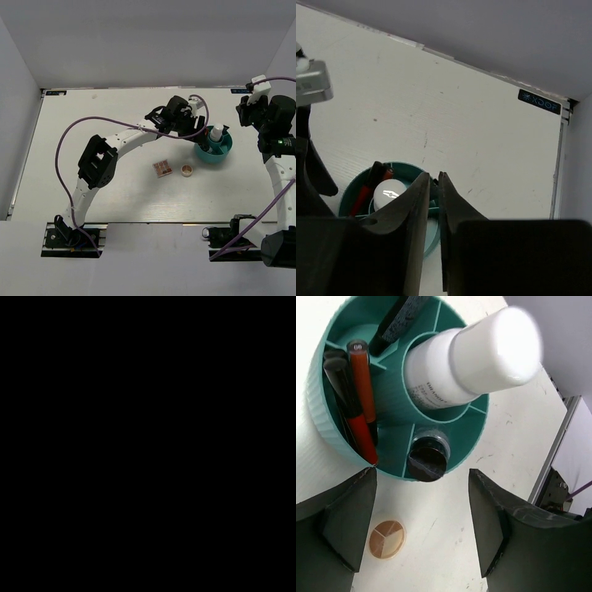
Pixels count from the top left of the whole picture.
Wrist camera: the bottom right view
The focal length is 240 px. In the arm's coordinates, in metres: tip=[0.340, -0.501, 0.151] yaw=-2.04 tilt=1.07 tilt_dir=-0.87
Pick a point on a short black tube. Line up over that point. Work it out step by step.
Short black tube: pixel (427, 457)
Where the gripper would land: (393, 470)
Offset right in the picture ≈ 0.018 m
Offset up in the picture ≈ 0.009 m
Picture right, in the arm's axes = (cos(yaw), sin(yaw)) = (cos(-2.04), sin(-2.04)) = (-0.452, -0.892)
Picture up, in the arm's axes = (-sin(yaw), cos(yaw)) = (0.892, -0.452)
Move = offset right × picture right + offset up × picture up = 0.018 × (-0.452, -0.892) + 0.009 × (0.892, -0.452) = (0.000, -0.020) m
Goal = tip + move = (0.340, -0.501) + (0.000, -0.020) = (0.340, -0.521) m
Distance to move = √(0.000² + (-0.020)²) = 0.02000 m
Lined up before the move (within 0.02 m)? 0.02000 ≥ 0.02, so no
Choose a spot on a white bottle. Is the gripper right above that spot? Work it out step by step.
White bottle: pixel (465, 364)
Where the gripper would land: (393, 470)
Offset right in the picture ≈ -0.004 m
Offset up in the picture ≈ 0.054 m
Picture right, in the arm's axes = (cos(yaw), sin(yaw)) = (cos(-2.04), sin(-2.04)) = (-0.452, -0.892)
Picture up, in the arm's axes = (-sin(yaw), cos(yaw)) = (0.892, -0.452)
Move = offset right × picture right + offset up × picture up = -0.004 × (-0.452, -0.892) + 0.054 × (0.892, -0.452) = (0.050, -0.021) m
Goal = tip + move = (0.340, -0.501) + (0.050, -0.021) = (0.390, -0.522) m
Distance to move = √(0.050² + (-0.021)²) = 0.054 m
Lined up (within 0.02 m)? 0.054 ≥ 0.02, so no
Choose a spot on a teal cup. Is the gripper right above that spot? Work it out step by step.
Teal cup: pixel (330, 419)
Where the gripper would land: (393, 470)
Offset right in the picture ≈ -0.048 m
Offset up in the picture ≈ 0.032 m
Picture right, in the arm's axes = (cos(yaw), sin(yaw)) = (cos(-2.04), sin(-2.04)) = (-0.452, -0.892)
Picture up, in the arm's axes = (-sin(yaw), cos(yaw)) = (0.892, -0.452)
Move = offset right × picture right + offset up × picture up = -0.048 × (-0.452, -0.892) + 0.032 × (0.892, -0.452) = (0.050, 0.028) m
Goal = tip + move = (0.340, -0.501) + (0.050, 0.028) = (0.390, -0.473) m
Distance to move = √(0.050² + 0.028²) = 0.057 m
Lined up (within 0.02 m)? 0.057 ≥ 0.02, so no
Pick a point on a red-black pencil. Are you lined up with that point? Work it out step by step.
Red-black pencil: pixel (363, 437)
Where the gripper would land: (393, 470)
Offset right in the picture ≈ -0.019 m
Offset up in the picture ≈ 0.025 m
Picture right, in the arm's axes = (cos(yaw), sin(yaw)) = (cos(-2.04), sin(-2.04)) = (-0.452, -0.892)
Picture up, in the arm's axes = (-sin(yaw), cos(yaw)) = (0.892, -0.452)
Move = offset right × picture right + offset up × picture up = -0.019 × (-0.452, -0.892) + 0.025 × (0.892, -0.452) = (0.031, 0.006) m
Goal = tip + move = (0.340, -0.501) + (0.031, 0.006) = (0.371, -0.495) m
Distance to move = √(0.031² + 0.006²) = 0.032 m
Lined up (within 0.02 m)? 0.032 ≥ 0.02, so no
